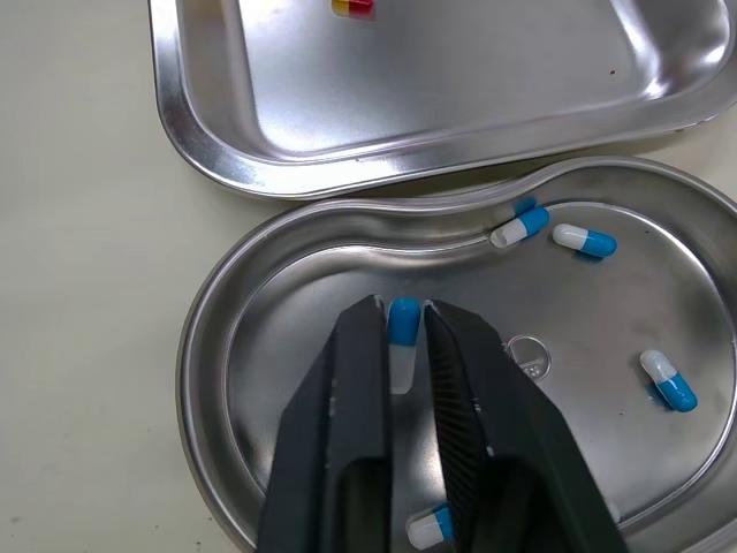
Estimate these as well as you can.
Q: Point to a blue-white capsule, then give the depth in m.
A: (403, 328), 0.13 m
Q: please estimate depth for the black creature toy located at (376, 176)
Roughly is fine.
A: Not found.
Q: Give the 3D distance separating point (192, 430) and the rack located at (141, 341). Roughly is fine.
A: Not found.
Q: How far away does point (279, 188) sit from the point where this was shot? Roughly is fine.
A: ~0.14 m.
